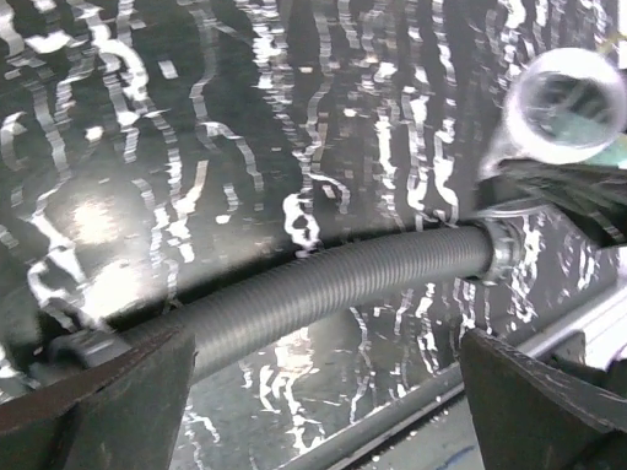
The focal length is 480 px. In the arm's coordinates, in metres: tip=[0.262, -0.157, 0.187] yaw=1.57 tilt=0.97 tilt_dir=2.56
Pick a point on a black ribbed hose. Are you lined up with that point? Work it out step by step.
Black ribbed hose: at (249, 314)
Going straight down, the gripper lands at: (142, 278)
Error right in the image ≈ 0.055 m
Error up in the image ≈ -0.023 m
Image right, in the arm's axes = (cos(yaw), sin(yaw)) = (cos(1.57), sin(1.57)) = (0.001, 1.000)
Image up, in the arm's axes = (-sin(yaw), cos(yaw)) = (-1.000, 0.001)
Move = error right · image right + error up · image up = 0.055 · (0.001, 1.000) + (-0.023) · (-1.000, 0.001) = (0.023, 0.055) m
New position = tip + move = (0.262, -0.157) + (0.023, 0.055) = (0.285, -0.102) m
Length of the move = √(0.023² + 0.055²) = 0.060 m
Lined up (within 0.02 m)? 0.060 ≥ 0.02, so no
